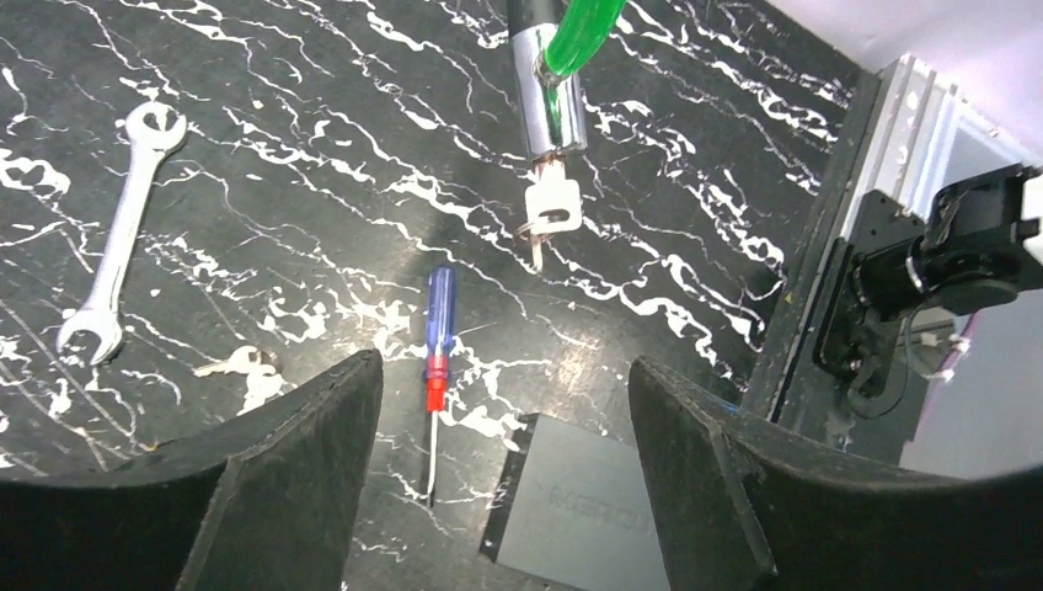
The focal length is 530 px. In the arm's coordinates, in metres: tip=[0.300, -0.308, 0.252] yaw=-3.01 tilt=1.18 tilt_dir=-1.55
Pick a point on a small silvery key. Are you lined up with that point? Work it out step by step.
Small silvery key: at (554, 203)
Where the gripper would land if lowered vertically: (420, 418)
Gap right in the image ~ 0.018 m
Gap up in the image ~ 0.054 m
Image right, in the arm's axes = (cos(yaw), sin(yaw)) = (cos(-3.01), sin(-3.01)) = (-0.991, -0.131)
Image up, in the arm's axes = (-sin(yaw), cos(yaw)) = (0.131, -0.991)
Move = gap right * image right + gap up * image up = 0.018 * (-0.991, -0.131) + 0.054 * (0.131, -0.991) = (-0.011, -0.056) m
Target = tip + move = (0.300, -0.308) + (-0.011, -0.056) = (0.289, -0.364) m
Length of the move = sqrt((-0.011)**2 + (-0.056)**2) = 0.057 m
Lined up (within 0.02 m)? 0.057 >= 0.02, so no
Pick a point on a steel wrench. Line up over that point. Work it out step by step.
Steel wrench: at (117, 240)
Where the gripper would land if lowered vertically: (420, 418)
Gap right in the image ~ -0.204 m
Gap up in the image ~ 0.109 m
Image right, in the arm's axes = (cos(yaw), sin(yaw)) = (cos(-3.01), sin(-3.01)) = (-0.991, -0.131)
Image up, in the arm's axes = (-sin(yaw), cos(yaw)) = (0.131, -0.991)
Move = gap right * image right + gap up * image up = -0.204 * (-0.991, -0.131) + 0.109 * (0.131, -0.991) = (0.216, -0.081) m
Target = tip + move = (0.300, -0.308) + (0.216, -0.081) = (0.516, -0.389) m
Length of the move = sqrt(0.216**2 + (-0.081)**2) = 0.231 m
Lined up before the move (within 0.02 m)? 0.231 >= 0.02, so no
